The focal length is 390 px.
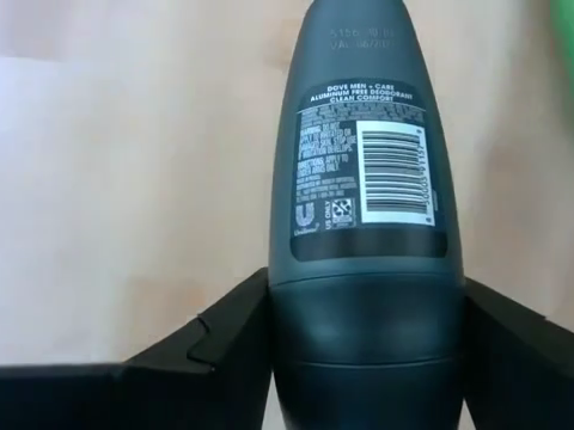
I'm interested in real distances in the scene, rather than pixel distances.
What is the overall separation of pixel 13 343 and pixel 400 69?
191 millimetres

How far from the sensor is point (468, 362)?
8.3 cm

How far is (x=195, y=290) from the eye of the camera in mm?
164

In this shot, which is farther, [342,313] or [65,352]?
[65,352]

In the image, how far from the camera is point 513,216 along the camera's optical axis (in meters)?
0.146

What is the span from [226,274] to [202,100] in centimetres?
7.0

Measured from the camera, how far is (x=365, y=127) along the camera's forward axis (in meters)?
0.077

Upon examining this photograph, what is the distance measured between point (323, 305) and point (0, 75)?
171 millimetres

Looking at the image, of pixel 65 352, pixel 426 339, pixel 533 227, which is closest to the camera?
pixel 426 339

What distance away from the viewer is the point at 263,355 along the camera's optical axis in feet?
0.282

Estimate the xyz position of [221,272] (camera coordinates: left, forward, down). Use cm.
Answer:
(2.6, 16.2, 2.4)

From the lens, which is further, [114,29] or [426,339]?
[114,29]

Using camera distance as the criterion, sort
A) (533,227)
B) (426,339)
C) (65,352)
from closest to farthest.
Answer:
(426,339), (533,227), (65,352)

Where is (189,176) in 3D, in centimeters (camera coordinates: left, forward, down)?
(3.9, 16.1, -1.6)

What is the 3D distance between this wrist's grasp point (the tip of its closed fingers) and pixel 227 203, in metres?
0.073

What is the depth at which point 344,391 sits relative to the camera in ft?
0.228

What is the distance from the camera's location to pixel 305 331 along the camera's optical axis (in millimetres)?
75

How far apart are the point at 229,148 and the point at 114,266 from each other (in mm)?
69

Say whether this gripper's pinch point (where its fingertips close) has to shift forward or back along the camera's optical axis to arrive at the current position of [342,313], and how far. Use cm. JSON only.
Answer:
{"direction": "back", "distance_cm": 3.7}

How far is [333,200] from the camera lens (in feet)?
0.245

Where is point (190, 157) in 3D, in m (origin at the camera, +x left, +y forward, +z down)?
(0.038, 0.160, -0.023)

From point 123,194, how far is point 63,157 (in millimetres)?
29

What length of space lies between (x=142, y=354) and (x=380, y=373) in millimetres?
41

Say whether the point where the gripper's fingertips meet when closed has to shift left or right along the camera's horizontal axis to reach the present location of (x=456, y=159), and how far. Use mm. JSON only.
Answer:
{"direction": "right", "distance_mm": 46}

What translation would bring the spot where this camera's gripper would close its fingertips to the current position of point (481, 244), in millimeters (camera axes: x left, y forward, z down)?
(-57, 41, -8)

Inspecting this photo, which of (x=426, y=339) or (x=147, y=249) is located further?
(x=147, y=249)

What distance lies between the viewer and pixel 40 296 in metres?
0.173
